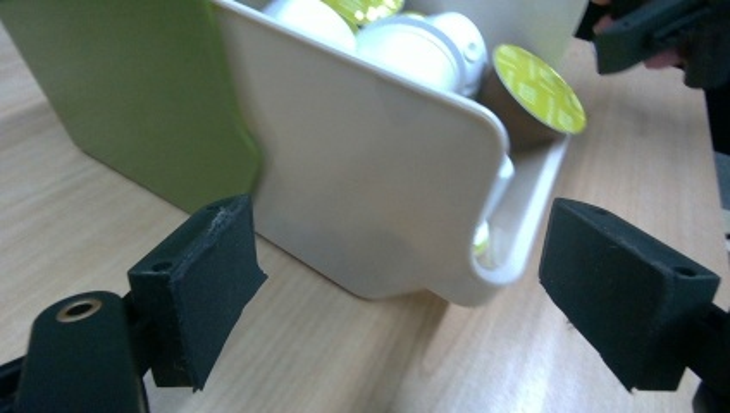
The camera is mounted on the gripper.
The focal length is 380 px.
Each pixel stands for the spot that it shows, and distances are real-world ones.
range the point at (651, 255) to the point at (453, 339) - 11.2 cm.
d(the point at (90, 38), the point at (160, 338)) - 12.9 cm.
spatial distance the point at (228, 226) to the point at (92, 286) - 12.4 cm.
